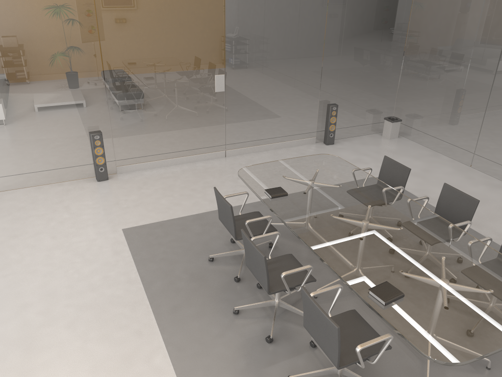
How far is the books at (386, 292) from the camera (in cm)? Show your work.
Opposite edges: (368, 289), (404, 296)
Actual size ~ 24.8 cm
Apparent size = sqrt((404 - 368)**2 + (296 - 289)**2) = 37 px
Focal length ~ 430 px
Distance = focal length * actual size / apparent size = 430 * 24.8 / 37 = 288.2 cm
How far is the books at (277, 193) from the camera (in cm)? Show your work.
Opposite edges: (266, 194), (285, 191)
Actual size ~ 19.8 cm
Apparent size = sqrt((285 - 266)**2 + (194 - 191)**2) = 19 px
Distance = focal length * actual size / apparent size = 430 * 19.8 / 19 = 448.1 cm
